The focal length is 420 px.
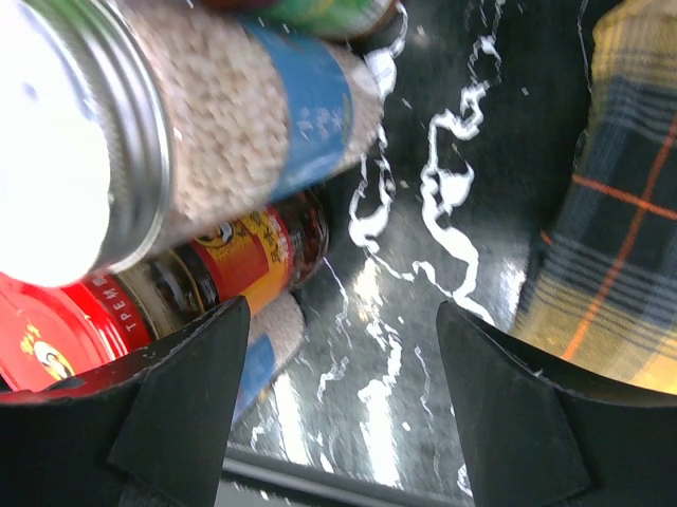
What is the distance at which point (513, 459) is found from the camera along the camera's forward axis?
0.271ft

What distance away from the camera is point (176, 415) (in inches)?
3.45

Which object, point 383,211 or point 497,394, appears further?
point 383,211

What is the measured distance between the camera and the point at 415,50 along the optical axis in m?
0.177

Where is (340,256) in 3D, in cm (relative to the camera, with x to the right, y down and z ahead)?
(-0.1, -0.1, 22.7)

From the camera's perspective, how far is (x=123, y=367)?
0.085m

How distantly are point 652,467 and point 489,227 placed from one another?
5.91 inches

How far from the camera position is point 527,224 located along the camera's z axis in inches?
7.29

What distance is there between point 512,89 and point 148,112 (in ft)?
0.483

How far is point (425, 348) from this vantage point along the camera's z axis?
0.227m

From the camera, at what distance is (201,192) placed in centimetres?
9.4

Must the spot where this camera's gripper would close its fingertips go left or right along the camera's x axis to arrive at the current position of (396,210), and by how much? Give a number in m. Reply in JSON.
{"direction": "right", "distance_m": 0.028}

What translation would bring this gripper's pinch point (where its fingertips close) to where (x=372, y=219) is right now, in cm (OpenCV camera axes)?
(1.7, -3.9, 6.3)

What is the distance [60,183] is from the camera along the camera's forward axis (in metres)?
0.070

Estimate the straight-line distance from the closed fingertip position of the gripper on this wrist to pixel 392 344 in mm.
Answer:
96

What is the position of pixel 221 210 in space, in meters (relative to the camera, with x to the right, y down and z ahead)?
(-0.031, -0.012, 0.107)

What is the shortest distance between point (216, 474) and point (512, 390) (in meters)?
0.084

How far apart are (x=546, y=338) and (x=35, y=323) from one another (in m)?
0.178

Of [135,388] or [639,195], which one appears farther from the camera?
[639,195]

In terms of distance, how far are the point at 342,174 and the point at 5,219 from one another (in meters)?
0.151

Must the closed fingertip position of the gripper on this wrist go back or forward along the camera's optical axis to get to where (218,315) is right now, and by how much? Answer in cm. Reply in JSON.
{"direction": "back", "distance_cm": 2.6}

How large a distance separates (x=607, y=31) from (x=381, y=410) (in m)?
0.218

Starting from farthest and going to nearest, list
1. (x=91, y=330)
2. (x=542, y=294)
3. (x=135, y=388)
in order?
(x=542, y=294)
(x=91, y=330)
(x=135, y=388)

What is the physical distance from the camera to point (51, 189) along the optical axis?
0.231 ft

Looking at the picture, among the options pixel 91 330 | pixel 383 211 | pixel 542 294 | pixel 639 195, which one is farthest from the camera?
pixel 383 211

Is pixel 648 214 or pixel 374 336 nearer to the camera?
pixel 648 214

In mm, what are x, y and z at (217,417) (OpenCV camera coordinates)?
(-35, 45, 116)
